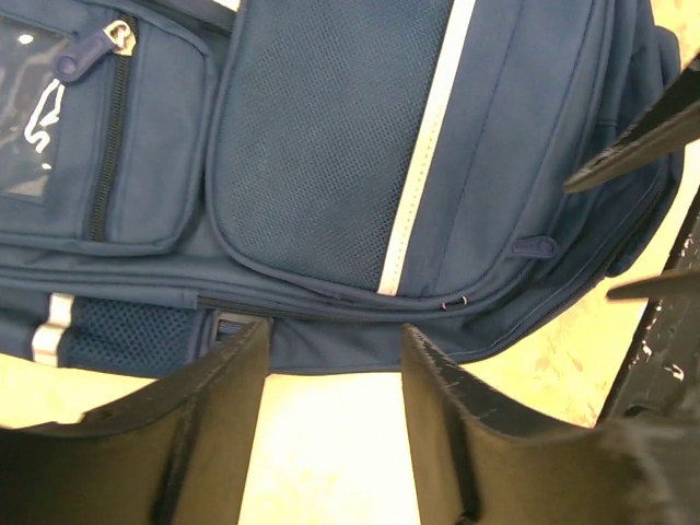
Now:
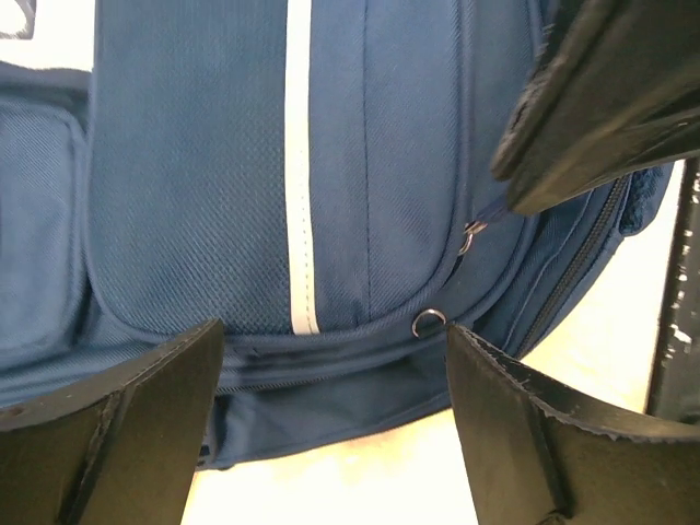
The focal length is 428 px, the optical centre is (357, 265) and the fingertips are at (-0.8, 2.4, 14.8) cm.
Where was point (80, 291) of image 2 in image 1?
[193, 208]
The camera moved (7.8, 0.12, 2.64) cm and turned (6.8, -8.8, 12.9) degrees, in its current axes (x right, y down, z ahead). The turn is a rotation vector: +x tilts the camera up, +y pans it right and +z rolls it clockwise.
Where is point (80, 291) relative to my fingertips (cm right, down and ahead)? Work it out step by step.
Match in image 1: (193, 208)
Lens distortion: small
With the camera's turn undone = (193, 208) rotated by (-6.8, 8.8, -12.9) degrees = (262, 289)
Shift in x = 262 − 80 = 182 px
Pixels from centre = 262 − 357 = -95 px
Depth = (focal length × move right − pixels from centre × move ahead) ÷ shift = (428 × 7.8 − (-95) × 2.64) ÷ 182 = (3338.4 − (-250.8)) ÷ 182 = 3589.2 ÷ 182 = 19.7 cm
Right of the camera ≈ -12.9 cm
Down from the camera ≈ 1.2 cm
From the fingertips = (right, down, depth) − fingertips = (-12.9, 1.2, 19.7) − (-0.8, 2.4, 14.8) = (-12.1, -1.2, 4.9) cm
Between the fingers? no
